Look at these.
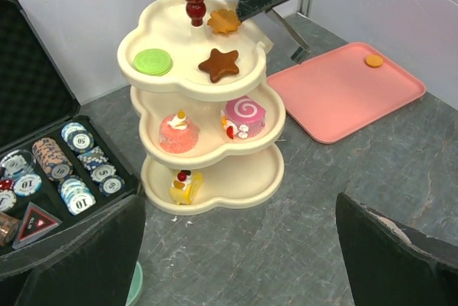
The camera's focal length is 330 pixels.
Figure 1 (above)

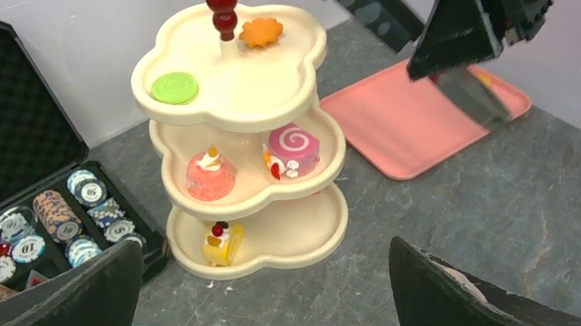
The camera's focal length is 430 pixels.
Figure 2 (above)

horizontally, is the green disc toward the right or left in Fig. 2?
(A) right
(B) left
B
